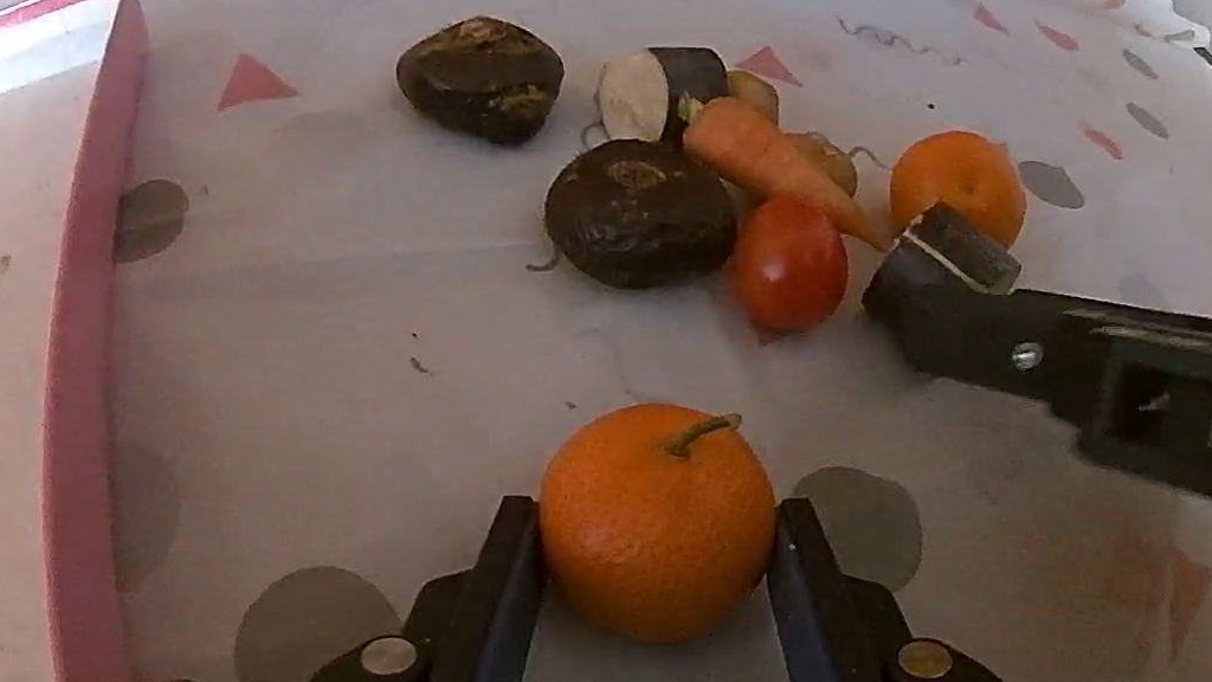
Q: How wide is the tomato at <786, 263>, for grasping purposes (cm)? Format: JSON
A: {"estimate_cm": 2.8}
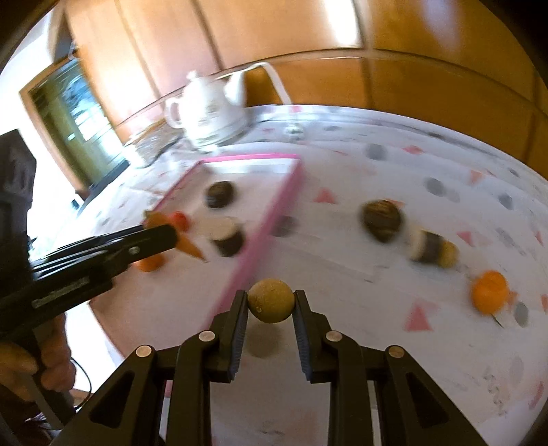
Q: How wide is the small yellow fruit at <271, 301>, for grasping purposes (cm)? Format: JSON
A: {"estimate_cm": 2.5}
